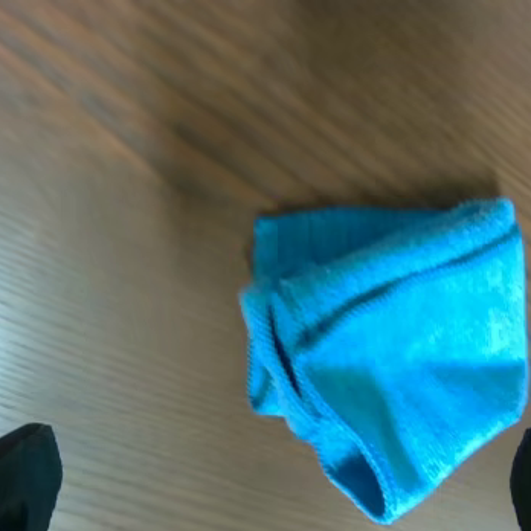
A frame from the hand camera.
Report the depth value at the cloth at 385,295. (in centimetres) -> 21.0
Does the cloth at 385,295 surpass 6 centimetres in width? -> Yes
